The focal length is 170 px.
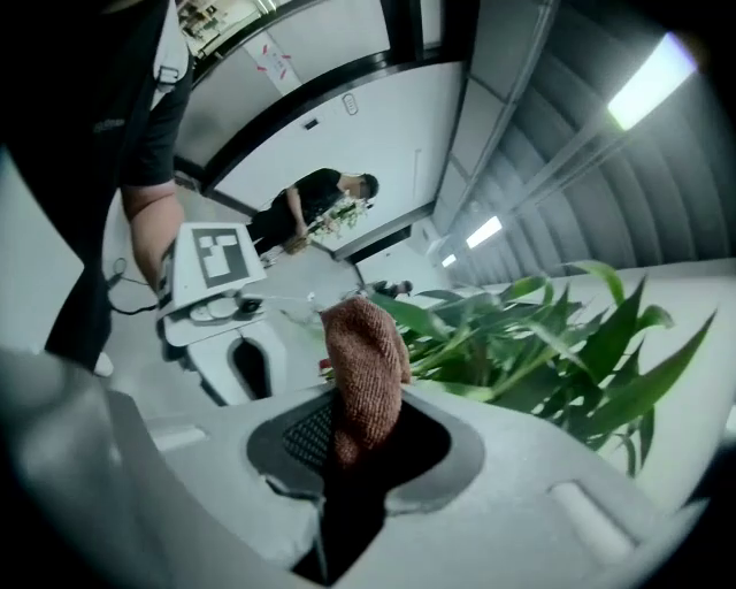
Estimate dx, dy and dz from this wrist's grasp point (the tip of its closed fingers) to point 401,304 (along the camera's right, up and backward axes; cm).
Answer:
(6.6, 3.3, -21.5)

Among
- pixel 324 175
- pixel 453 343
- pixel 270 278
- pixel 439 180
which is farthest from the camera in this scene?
pixel 439 180

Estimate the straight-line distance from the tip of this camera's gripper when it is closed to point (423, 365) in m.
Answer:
0.209

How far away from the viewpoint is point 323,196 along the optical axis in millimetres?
1280

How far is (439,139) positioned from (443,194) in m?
1.173

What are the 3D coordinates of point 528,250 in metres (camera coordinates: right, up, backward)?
(2.269, 0.623, -1.934)

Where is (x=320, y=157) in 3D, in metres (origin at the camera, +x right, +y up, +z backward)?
(-0.630, 1.712, -1.791)

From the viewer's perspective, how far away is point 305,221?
142.5 centimetres

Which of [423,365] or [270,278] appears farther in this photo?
[270,278]

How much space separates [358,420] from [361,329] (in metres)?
0.045

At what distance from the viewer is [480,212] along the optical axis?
8.541 ft

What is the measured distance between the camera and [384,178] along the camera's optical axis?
106.47 inches

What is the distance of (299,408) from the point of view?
0.067 metres

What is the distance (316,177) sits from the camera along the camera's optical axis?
1.206 m

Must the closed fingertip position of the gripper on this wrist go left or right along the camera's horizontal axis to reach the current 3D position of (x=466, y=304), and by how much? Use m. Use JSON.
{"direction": "right", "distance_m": 0.193}

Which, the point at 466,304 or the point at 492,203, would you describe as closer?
the point at 466,304

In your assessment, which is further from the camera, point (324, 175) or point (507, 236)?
point (507, 236)

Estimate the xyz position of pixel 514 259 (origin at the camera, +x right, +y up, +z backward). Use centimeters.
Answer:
(237.0, 56.2, -233.4)

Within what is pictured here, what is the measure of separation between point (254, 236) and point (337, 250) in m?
3.471

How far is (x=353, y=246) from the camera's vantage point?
4.711m

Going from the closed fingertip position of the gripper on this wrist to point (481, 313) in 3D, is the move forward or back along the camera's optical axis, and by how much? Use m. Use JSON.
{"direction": "forward", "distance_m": 0.192}

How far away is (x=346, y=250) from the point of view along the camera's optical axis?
186.83 inches

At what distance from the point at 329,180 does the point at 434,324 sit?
1.408 m

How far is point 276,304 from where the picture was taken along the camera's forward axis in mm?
2095

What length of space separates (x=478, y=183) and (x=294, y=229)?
2.913 metres

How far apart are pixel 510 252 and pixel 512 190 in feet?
3.447

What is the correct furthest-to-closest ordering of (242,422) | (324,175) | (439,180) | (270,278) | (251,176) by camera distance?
(439,180) → (270,278) → (251,176) → (324,175) → (242,422)
